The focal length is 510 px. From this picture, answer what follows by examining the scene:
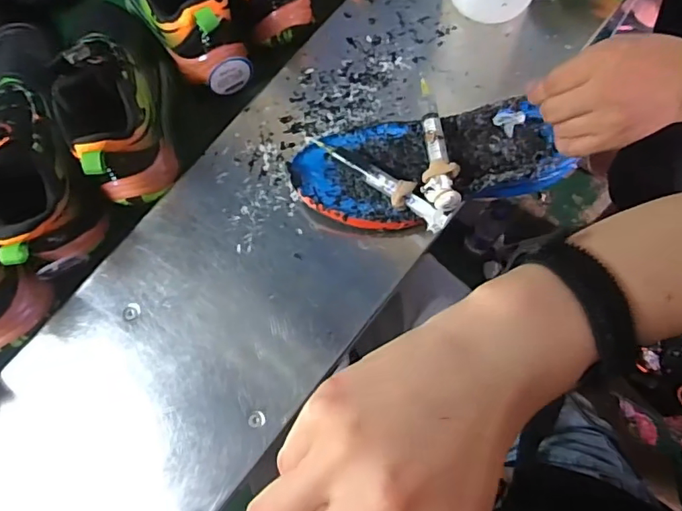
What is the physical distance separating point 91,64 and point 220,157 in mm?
134

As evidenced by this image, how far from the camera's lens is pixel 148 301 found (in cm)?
47.8

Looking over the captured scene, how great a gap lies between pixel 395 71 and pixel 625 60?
0.764 feet

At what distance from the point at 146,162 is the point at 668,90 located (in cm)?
43.6

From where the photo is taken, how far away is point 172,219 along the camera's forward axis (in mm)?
497

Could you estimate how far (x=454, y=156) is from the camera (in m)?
0.473

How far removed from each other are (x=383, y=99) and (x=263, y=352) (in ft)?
0.914

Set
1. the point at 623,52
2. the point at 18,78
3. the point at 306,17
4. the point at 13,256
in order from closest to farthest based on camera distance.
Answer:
the point at 623,52
the point at 13,256
the point at 18,78
the point at 306,17

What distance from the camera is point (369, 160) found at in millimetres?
484

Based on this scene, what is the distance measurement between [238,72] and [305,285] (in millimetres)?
241

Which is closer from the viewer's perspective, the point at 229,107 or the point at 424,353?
the point at 424,353

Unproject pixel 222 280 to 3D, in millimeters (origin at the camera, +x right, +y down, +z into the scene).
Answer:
(-111, 24, 477)

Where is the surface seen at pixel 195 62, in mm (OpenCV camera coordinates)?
(-149, -198, 535)

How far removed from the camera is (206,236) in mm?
490

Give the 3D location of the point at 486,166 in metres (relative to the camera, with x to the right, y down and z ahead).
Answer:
(0.134, -0.082, 0.467)

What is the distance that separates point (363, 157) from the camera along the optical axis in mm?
486

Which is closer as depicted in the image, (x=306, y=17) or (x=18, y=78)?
(x=18, y=78)

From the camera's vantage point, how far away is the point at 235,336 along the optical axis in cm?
46.2

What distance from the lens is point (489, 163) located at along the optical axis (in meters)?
0.466

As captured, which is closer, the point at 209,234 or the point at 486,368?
the point at 486,368

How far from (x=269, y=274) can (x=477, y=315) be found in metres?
0.303

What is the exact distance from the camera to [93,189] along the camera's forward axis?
1.623 feet

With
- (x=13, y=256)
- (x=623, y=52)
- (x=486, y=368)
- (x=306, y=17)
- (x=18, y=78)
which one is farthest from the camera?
(x=306, y=17)
